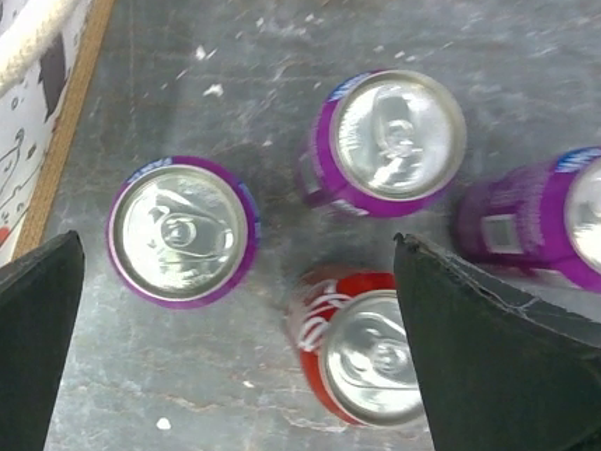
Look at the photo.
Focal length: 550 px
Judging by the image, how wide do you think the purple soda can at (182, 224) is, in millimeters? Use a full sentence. The real-world width of the purple soda can at (182, 224) is close to 61 millimeters.
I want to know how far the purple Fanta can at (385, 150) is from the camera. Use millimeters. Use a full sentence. The distance from the camera to the purple Fanta can at (385, 150) is 221 millimeters.
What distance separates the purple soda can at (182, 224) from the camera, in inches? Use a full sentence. The distance between the lens and the purple soda can at (182, 224) is 8.5 inches.
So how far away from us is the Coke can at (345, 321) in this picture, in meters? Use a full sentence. Seen from the camera, the Coke can at (345, 321) lies at a depth of 0.212 meters.
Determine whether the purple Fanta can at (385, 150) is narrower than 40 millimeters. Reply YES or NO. NO.
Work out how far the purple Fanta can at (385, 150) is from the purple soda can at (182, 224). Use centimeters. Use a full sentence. A straight line from the purple Fanta can at (385, 150) to the purple soda can at (182, 224) would be 8.7 centimeters long.
